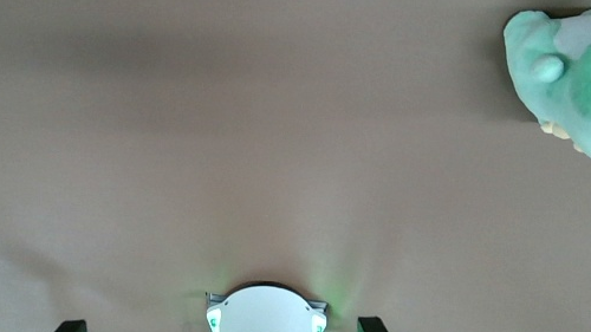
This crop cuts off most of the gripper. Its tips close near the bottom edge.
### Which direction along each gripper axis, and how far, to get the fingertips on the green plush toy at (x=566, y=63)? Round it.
27 cm to the right, 11 cm up and 22 cm forward

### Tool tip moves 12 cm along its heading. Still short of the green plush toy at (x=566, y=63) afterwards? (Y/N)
Y

